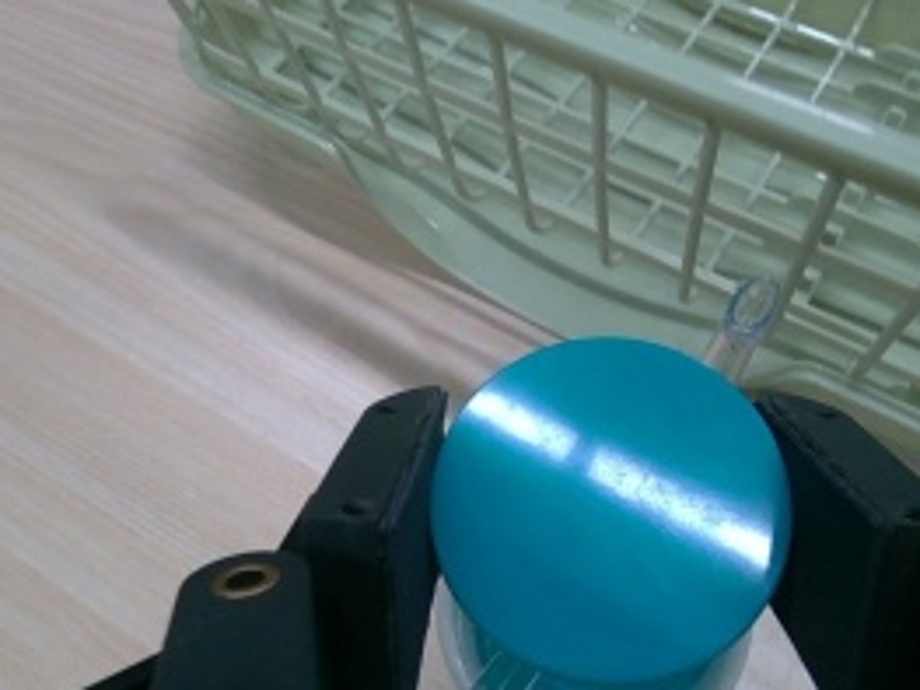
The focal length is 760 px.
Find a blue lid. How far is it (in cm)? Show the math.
Position in the image: (606, 495)
Edges: (435, 511), (788, 511)
Span in pixels = 788 - 435 = 353 px
Physical span: about 3.6 cm
Depth = focal length * physical span / span in pixels = 760 * 3.6 / 353 = 7.8 cm
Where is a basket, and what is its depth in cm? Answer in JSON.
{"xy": [634, 141], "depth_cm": 31.6}
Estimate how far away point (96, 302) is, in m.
0.319
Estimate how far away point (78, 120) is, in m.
0.365
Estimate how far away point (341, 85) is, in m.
0.331
